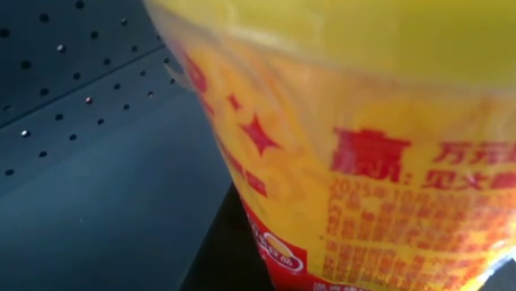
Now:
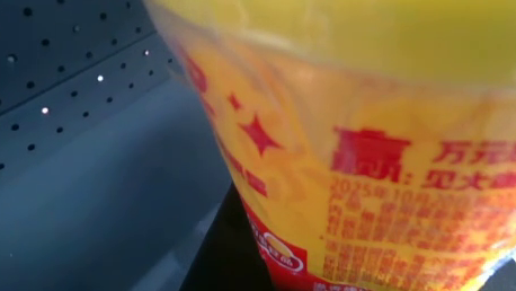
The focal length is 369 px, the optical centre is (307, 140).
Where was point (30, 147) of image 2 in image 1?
[42, 154]
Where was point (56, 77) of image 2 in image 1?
[72, 84]
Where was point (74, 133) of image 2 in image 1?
[88, 141]
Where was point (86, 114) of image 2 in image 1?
[101, 121]
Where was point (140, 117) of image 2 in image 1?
[158, 126]
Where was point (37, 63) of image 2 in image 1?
[55, 70]
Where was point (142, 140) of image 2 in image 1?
[160, 150]
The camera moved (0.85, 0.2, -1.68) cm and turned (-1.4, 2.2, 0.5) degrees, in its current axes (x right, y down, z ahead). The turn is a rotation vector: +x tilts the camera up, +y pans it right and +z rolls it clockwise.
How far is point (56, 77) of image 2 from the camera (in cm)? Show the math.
In image 1: (72, 84)
Lens distortion: small
Without the rotation = (72, 84) rotated by (1.4, -2.2, -0.5) degrees = (50, 75)
Disparity in x = 50 - 56 = -6 px, too small to triangulate
Depth ≈ 28.8 cm
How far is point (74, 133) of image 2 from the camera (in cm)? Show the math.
In image 1: (88, 141)
Lens distortion: small
Without the rotation = (88, 141) rotated by (1.4, -2.2, -0.5) degrees = (68, 134)
Disparity in x = 68 - 74 = -6 px, too small to triangulate
Depth ≈ 32.0 cm
